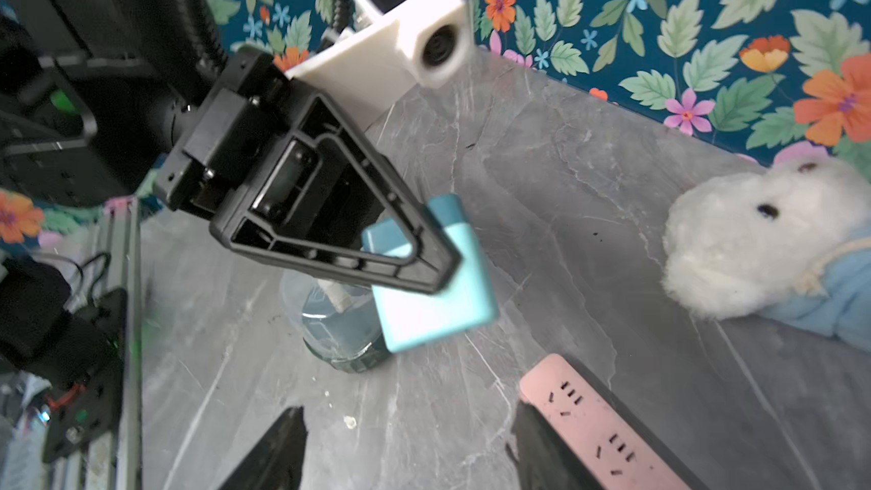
Would a camera move just long enough to touch the teal block at [428, 314] be too short to touch the pink power strip at [624, 456]?
=> yes
Which edge of the image, left or right, should be trimmed inward to remove the pink power strip at [624, 456] while keeping the teal block at [428, 314]?
=> right
If this photo were flipped upside down, would the teal block at [428, 314] appear above the pink power strip at [624, 456]?
=> no
Which way could the pink power strip at [624, 456] slide in the image and risk hitting the teal block at [428, 314], right or left?
=> left
